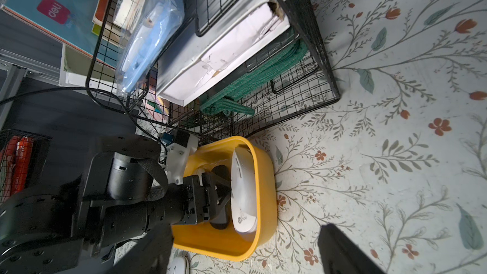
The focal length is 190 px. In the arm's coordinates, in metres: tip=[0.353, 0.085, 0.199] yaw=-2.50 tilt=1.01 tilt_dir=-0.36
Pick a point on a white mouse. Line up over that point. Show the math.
White mouse: pixel (180, 266)
Where the gripper would land: (349, 211)
Gap right in the image ≈ -0.346 m
Gap up in the image ≈ -0.121 m
Image right, in the arm's axes = (cos(yaw), sin(yaw)) = (cos(-2.50), sin(-2.50)) = (-0.801, -0.598)
Image up, in the arm's axes = (-sin(yaw), cos(yaw)) = (0.598, -0.801)
Move = gap right × image right + gap up × image up = -0.346 × (-0.801, -0.598) + (-0.121) × (0.598, -0.801) = (0.205, 0.304) m
New position = tip + move = (0.353, 0.085) + (0.205, 0.304) = (0.558, 0.389) m
Length of the move = √(0.205² + 0.304²) = 0.367 m
Lined up before moving (within 0.02 m)? 0.367 ≥ 0.02, so no
